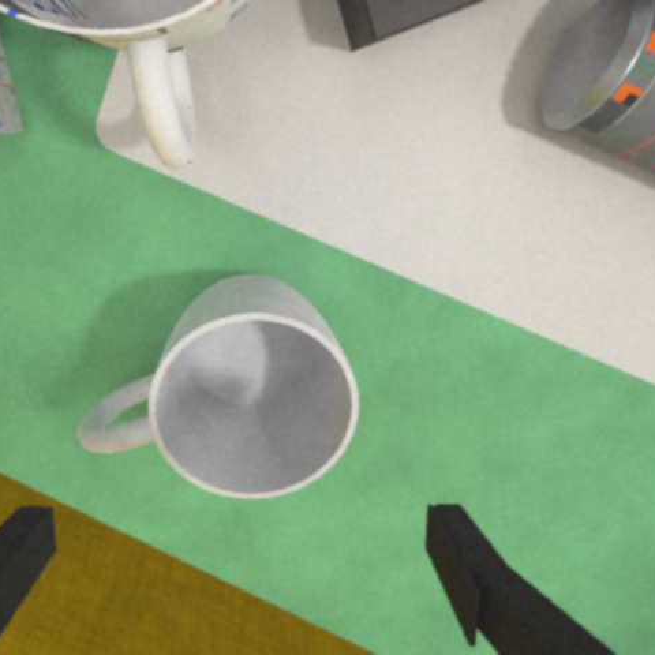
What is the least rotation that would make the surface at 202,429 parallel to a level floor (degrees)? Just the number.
86
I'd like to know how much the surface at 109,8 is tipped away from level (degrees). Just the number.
0
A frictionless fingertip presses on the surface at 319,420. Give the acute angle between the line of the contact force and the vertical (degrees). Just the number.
87
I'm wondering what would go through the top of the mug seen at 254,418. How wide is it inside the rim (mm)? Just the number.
72
